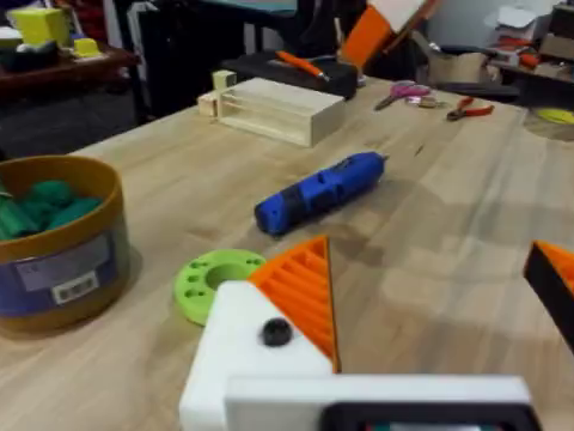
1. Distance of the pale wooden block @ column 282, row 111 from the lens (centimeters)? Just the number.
68.6
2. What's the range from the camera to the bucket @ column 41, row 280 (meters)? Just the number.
0.317
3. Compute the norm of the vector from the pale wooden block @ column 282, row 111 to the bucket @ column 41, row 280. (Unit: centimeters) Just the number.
44.8
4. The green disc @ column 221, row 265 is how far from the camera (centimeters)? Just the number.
40.4
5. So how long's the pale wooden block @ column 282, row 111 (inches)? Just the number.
8.5
